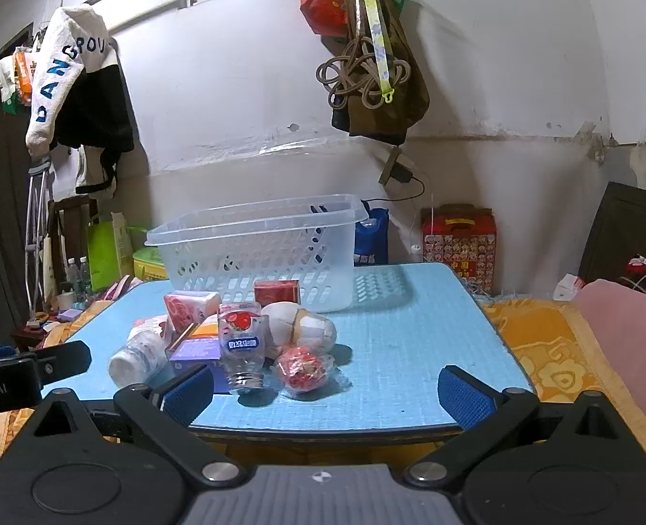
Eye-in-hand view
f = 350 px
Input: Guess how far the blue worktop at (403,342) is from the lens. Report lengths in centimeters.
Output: 35.9 centimeters
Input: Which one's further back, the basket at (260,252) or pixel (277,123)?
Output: Pixel (277,123)
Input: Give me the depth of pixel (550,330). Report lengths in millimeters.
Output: 683 millimeters
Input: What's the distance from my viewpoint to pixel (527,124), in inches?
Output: 40.0 inches
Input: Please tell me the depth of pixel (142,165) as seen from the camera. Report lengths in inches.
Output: 50.5 inches
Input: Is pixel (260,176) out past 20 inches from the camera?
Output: Yes
